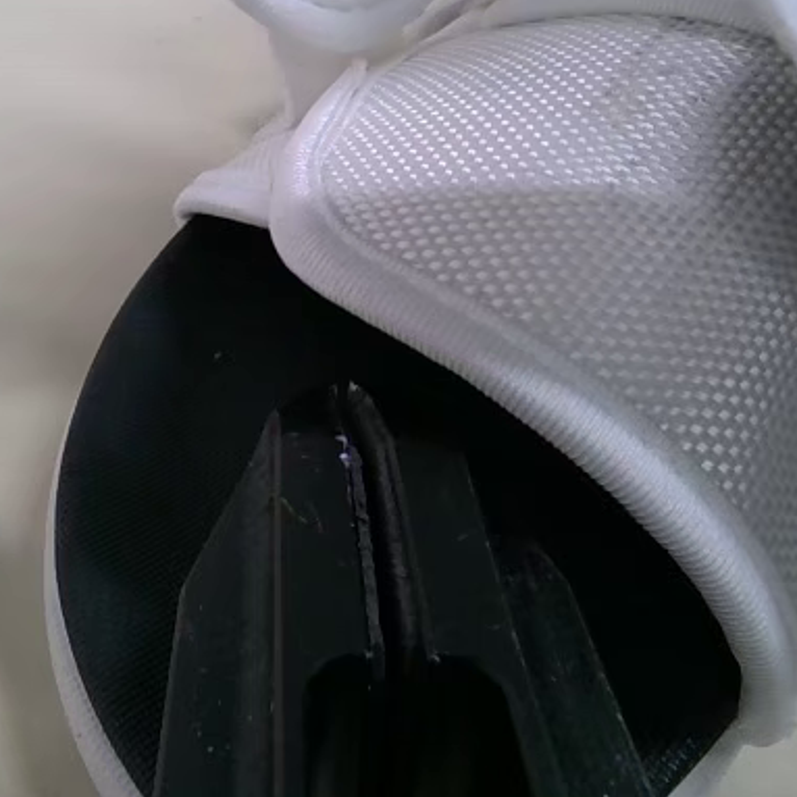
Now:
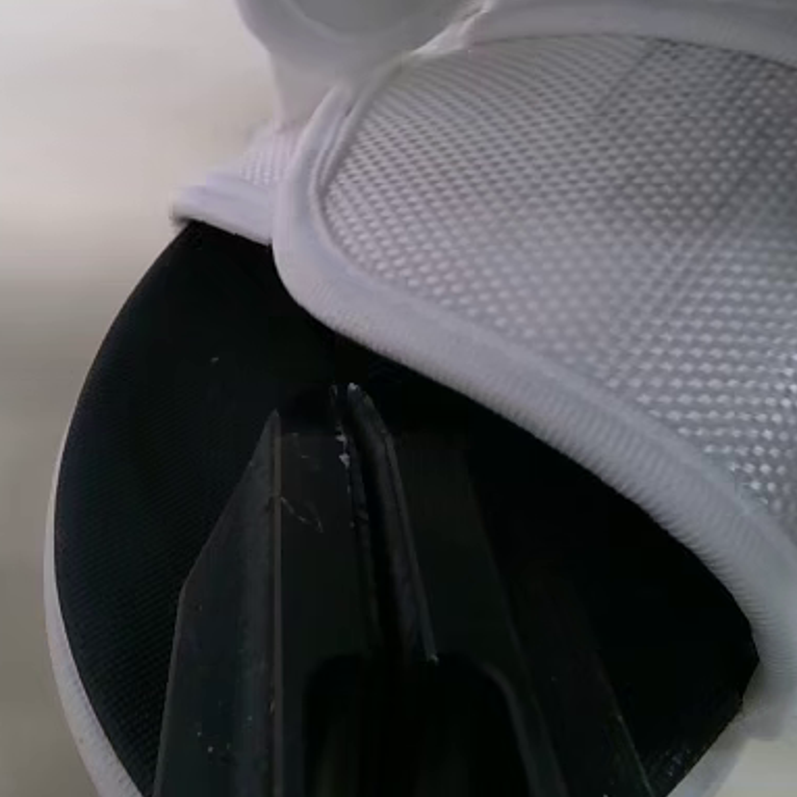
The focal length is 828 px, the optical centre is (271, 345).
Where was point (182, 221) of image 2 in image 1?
[185, 216]
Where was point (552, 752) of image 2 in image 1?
on the gripper
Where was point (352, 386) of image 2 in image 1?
on the gripper
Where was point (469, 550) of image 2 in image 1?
on the gripper
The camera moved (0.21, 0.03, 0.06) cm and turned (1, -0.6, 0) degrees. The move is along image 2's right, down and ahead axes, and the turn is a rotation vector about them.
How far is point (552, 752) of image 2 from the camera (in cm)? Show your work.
In image 1: it moves with the camera, so can't triangulate
Depth by eye ≈ 5.3 cm
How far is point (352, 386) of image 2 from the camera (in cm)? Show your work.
In image 1: it moves with the camera, so can't triangulate
Depth by eye ≈ 9.2 cm
